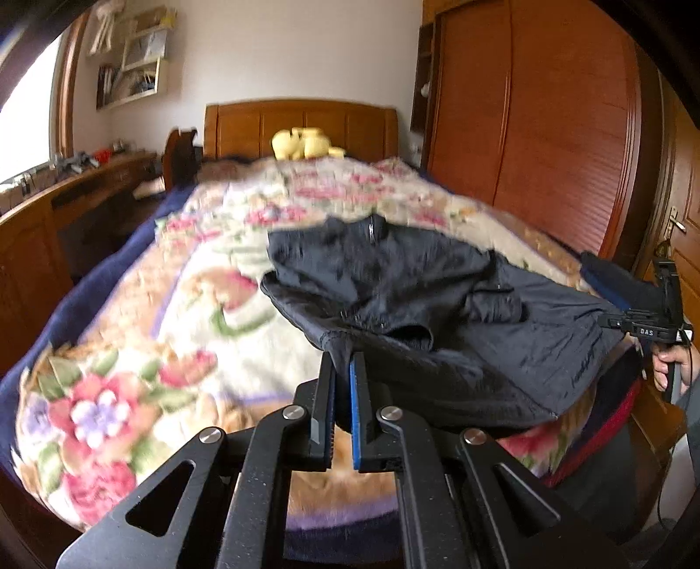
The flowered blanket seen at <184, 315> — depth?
391 mm

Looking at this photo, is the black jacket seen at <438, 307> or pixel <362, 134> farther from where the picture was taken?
pixel <362, 134>

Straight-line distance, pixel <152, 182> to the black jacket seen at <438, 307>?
1699 mm

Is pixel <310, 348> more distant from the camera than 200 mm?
yes

